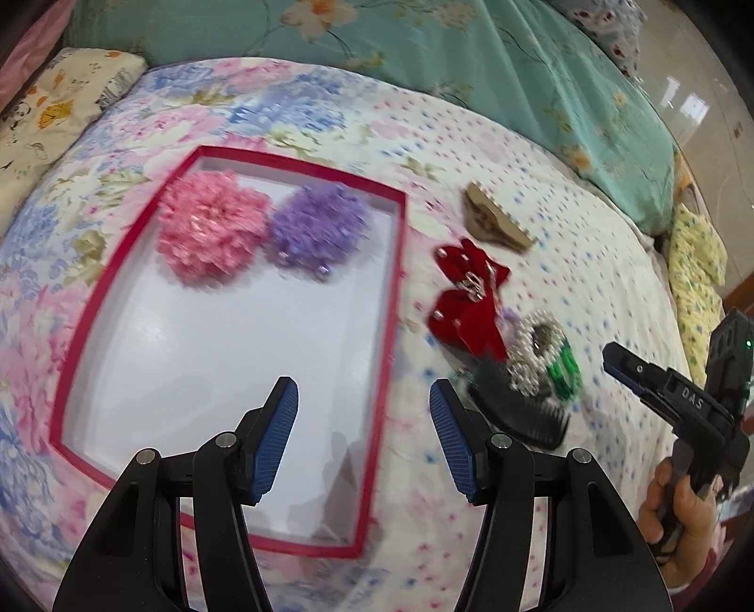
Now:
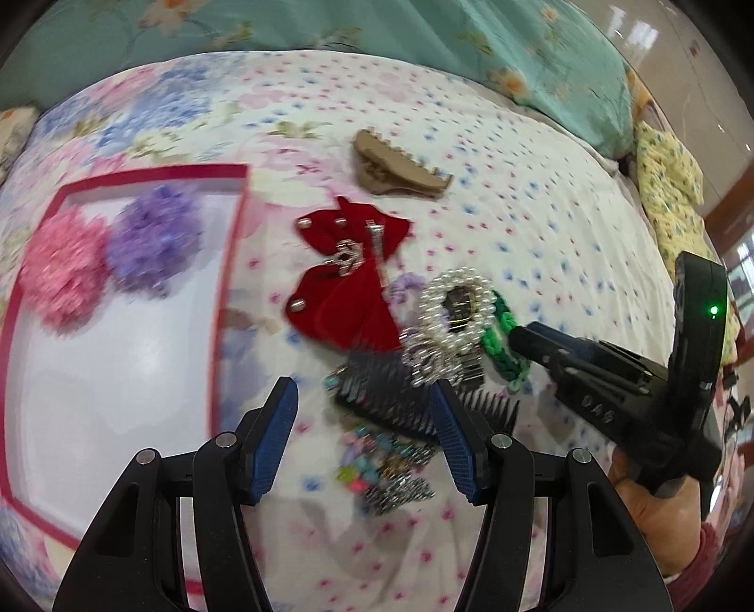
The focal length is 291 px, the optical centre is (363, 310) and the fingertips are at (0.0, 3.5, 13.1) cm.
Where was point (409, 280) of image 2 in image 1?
[507, 313]
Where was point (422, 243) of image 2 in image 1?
[513, 287]
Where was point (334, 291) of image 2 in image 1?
[468, 310]
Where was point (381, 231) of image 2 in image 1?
[495, 273]
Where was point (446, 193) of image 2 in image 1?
[529, 250]
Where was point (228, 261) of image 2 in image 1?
[396, 269]
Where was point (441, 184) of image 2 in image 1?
[528, 243]
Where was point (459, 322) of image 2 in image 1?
[538, 349]
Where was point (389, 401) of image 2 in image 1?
[495, 399]
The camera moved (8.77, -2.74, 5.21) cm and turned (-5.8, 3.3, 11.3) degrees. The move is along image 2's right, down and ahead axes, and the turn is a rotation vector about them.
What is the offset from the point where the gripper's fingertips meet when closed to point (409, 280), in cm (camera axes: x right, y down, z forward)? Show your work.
In image 1: (507, 313)
Lens distortion: too large to triangulate
Depth: about 21.9 cm
Right of the camera = (x - centre x) * depth / focal length = (409 - 363) * 21.9 / 291 = 3.5 cm
Down from the camera = (y - centre y) * depth / focal length = (280 - 310) * 21.9 / 291 = -2.3 cm
From the fingertips = (right, down, depth) - fingertips = (3.5, -2.3, 21.9) - (0.0, 3.5, 13.1) = (3.5, -5.8, 8.8) cm
Between the fingers? no
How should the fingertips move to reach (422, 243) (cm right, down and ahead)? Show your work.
In image 1: (513, 287)
Lens distortion: too large to triangulate
Depth: about 24.1 cm
Right of the camera: about 5.0 cm
Down from the camera: about -5.7 cm
From the fingertips = (right, down, depth) - fingertips = (5.0, -5.7, 24.1) - (0.0, 3.5, 13.1) = (5.0, -9.2, 11.0) cm
Between the fingers? no
